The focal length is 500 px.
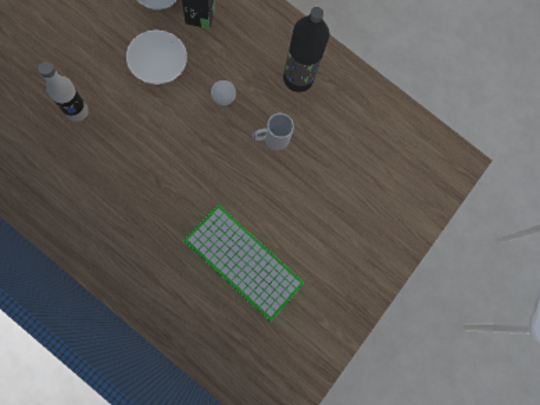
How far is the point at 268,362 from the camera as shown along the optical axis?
1222mm

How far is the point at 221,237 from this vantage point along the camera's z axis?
1.267 m

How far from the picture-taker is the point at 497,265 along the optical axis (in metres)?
1.964

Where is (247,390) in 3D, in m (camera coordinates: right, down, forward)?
(-0.053, 0.454, 1.204)

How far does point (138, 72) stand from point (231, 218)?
472mm

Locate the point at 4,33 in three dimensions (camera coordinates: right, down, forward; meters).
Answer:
(-0.714, -0.454, 1.366)

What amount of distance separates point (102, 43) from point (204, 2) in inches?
12.40

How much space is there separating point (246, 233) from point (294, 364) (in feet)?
1.132

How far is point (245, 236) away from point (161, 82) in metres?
0.464

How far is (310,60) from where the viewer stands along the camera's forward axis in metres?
1.224

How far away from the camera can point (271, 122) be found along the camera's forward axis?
130.7 centimetres

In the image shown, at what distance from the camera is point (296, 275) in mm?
1264

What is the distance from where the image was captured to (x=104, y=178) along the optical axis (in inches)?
51.02

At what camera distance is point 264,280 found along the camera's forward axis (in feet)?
4.112

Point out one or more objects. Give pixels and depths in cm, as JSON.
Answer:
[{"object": "bowl", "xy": [156, 57], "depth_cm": 138.1}, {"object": "bottle", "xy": [306, 50], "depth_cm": 118.2}]
